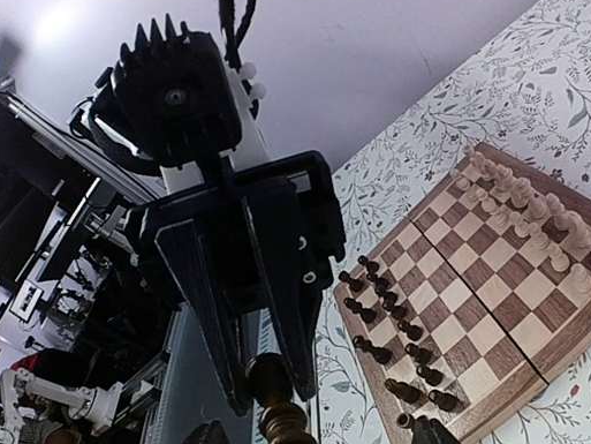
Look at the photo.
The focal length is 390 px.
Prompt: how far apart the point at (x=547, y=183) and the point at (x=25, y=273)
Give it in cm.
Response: Somewhere around 435.9 cm.

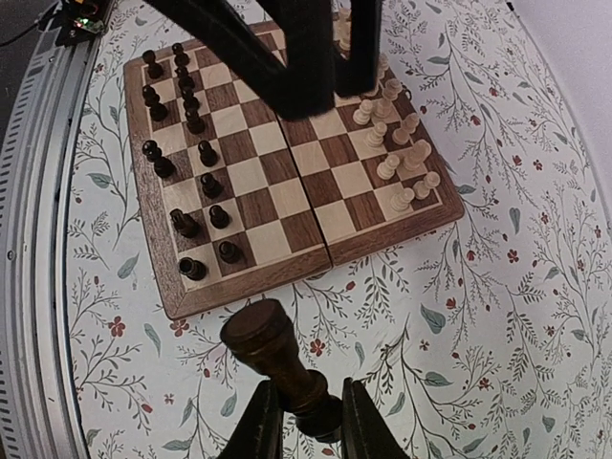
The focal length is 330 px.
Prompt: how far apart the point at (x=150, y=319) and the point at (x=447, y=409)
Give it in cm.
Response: Somewhere around 29.4 cm.

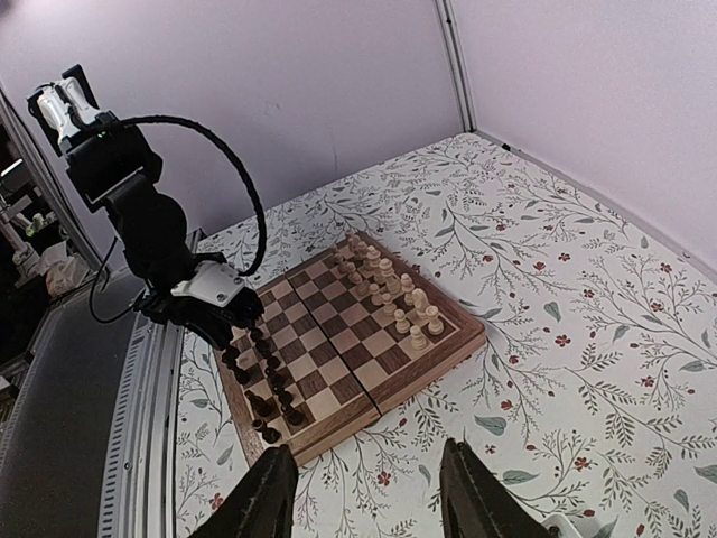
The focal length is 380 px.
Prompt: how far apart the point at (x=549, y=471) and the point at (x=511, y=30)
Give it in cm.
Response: Somewhere around 70.5 cm.

